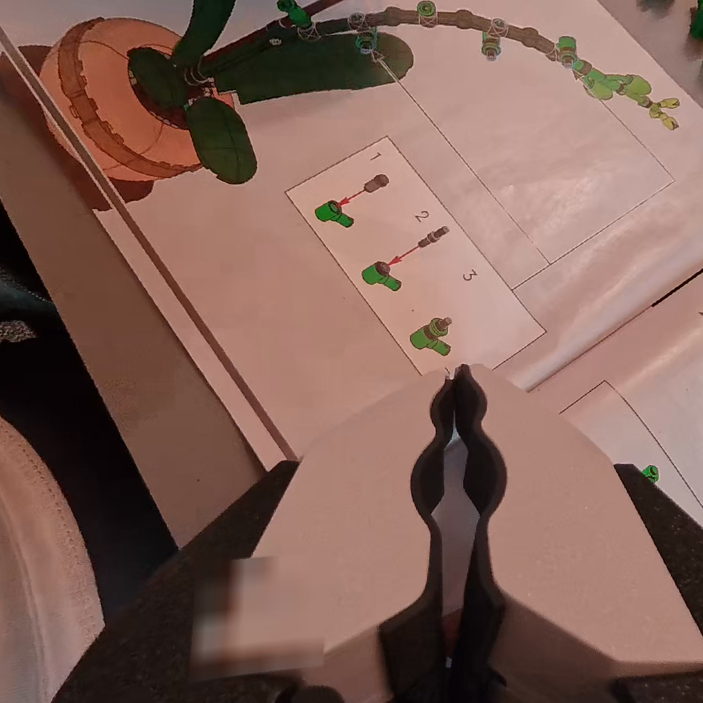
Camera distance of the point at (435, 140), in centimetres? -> 17.4 centimetres
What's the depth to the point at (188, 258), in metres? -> 0.169 metres
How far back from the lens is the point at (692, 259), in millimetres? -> 150 millimetres
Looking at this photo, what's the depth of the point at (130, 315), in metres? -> 0.164 metres
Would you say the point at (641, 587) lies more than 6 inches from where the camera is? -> nope
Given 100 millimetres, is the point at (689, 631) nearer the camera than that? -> yep
